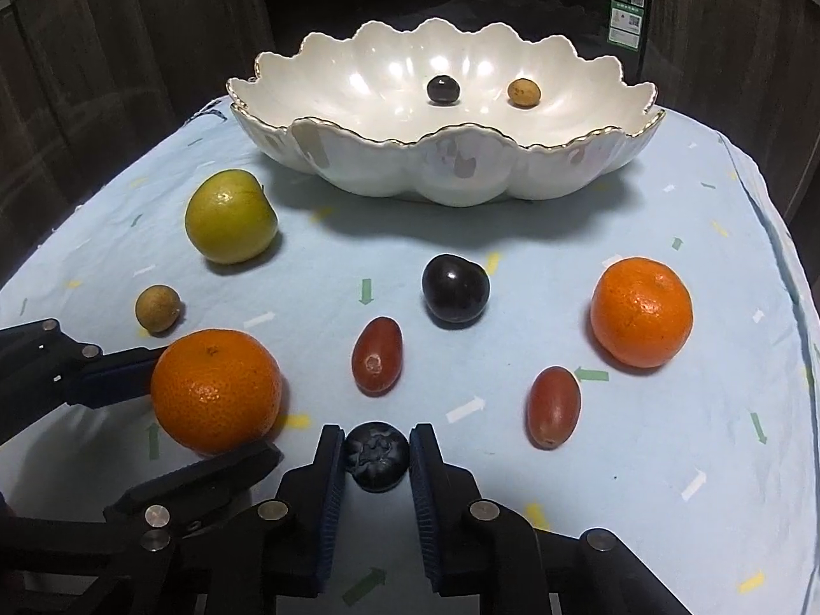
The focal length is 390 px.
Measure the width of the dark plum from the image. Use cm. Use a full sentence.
The dark plum is approximately 2.7 centimeters in width.
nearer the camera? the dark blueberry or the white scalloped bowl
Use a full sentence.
Checking the dark blueberry against the white scalloped bowl, the one with less depth is the dark blueberry.
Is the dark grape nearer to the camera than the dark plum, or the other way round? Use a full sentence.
Between the dark plum and the dark grape, the one closer to the camera is the dark plum.
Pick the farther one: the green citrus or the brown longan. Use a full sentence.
Of the green citrus and the brown longan, the camera is farther from the brown longan.
